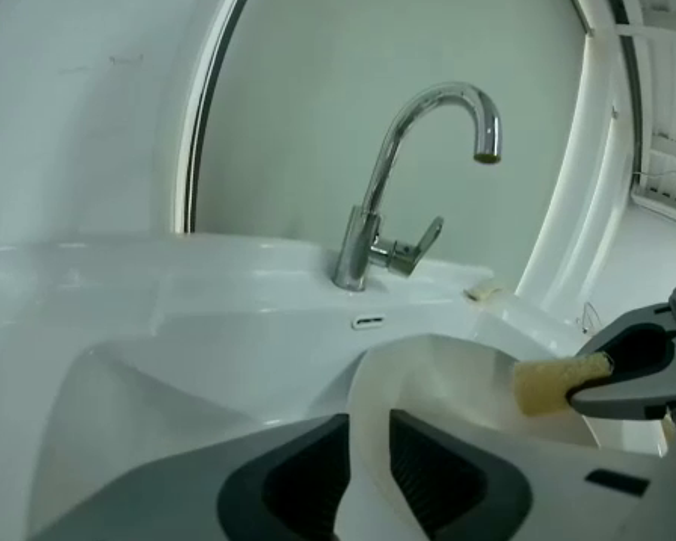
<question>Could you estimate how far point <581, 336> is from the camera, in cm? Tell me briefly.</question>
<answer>I'd say 34.3 cm.</answer>
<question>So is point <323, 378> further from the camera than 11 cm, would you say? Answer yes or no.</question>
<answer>yes</answer>
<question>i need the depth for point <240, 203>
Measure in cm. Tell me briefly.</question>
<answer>Somewhere near 40.8 cm.</answer>
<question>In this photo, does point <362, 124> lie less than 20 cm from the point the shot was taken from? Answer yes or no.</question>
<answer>no</answer>
